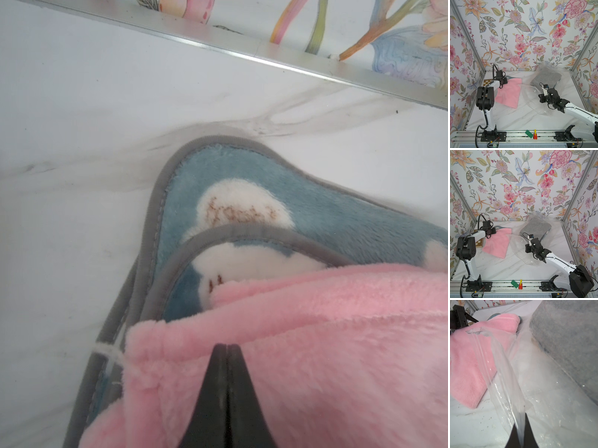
Q: Less than 100 millimetres between the lens and the blue blanket at (261,217)?
A: Yes
B: No
A: B
Q: How far into the scene is the pink blanket at (358,350), counting from the camera?
A: 184 millimetres
B: 105 millimetres
A: B
Q: please estimate depth for pixel (170,355)
A: 167 millimetres
B: 105 millimetres
A: B
Q: Pixel (135,427) and pixel (25,239): which of them is farther from the lens?
A: pixel (25,239)
B: pixel (135,427)
A: A
